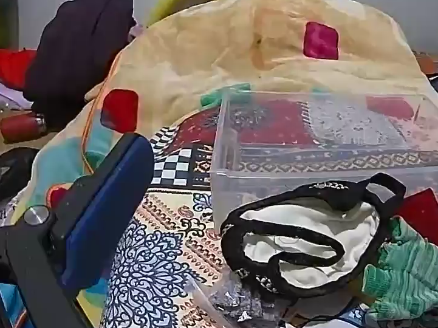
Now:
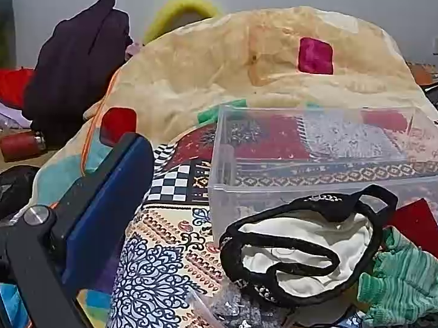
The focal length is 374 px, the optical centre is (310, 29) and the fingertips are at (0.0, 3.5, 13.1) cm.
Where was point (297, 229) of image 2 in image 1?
[301, 218]
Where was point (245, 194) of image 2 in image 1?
[248, 179]
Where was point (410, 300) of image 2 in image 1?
[416, 294]
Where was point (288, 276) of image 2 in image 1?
[292, 266]
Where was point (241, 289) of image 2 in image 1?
[242, 278]
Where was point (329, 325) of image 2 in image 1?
[331, 318]
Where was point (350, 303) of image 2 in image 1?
[353, 295]
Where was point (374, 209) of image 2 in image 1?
[381, 198]
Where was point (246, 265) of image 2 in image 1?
[247, 254]
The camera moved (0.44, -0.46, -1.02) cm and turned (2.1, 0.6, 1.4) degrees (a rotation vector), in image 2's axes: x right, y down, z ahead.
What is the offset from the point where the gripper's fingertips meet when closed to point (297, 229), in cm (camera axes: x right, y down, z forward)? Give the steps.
In image 1: (301, 218)
Lens distortion: too large to triangulate
Depth by eye ≈ 27.2 cm
Right of the camera ≈ -1.1 cm
Down from the camera ≈ 16.2 cm
From the fingertips = (right, down, depth) − fingertips = (-1.1, 16.2, 27.2) − (0.0, 3.5, 13.1) = (-1.1, 12.7, 14.1) cm
Between the fingers? no
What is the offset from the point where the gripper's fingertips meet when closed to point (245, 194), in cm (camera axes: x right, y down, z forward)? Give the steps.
In image 1: (248, 179)
Lens distortion: too large to triangulate
Depth by eye ≈ 28.9 cm
Right of the camera ≈ -5.4 cm
Down from the camera ≈ 13.8 cm
From the fingertips = (right, down, depth) − fingertips = (-5.4, 13.8, 28.9) − (0.0, 3.5, 13.1) = (-5.4, 10.3, 15.8) cm
Between the fingers? no
